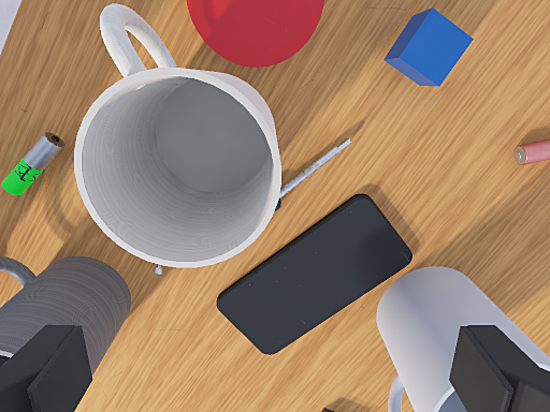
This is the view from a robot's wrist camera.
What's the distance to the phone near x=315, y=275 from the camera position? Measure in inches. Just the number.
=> 11.4
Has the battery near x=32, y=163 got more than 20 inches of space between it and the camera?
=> no
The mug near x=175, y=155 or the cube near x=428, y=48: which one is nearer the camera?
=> cube
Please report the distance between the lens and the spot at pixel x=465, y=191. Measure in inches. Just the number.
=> 11.0
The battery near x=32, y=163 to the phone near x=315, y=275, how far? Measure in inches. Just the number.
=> 8.5
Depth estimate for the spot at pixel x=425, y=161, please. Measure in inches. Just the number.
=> 10.7
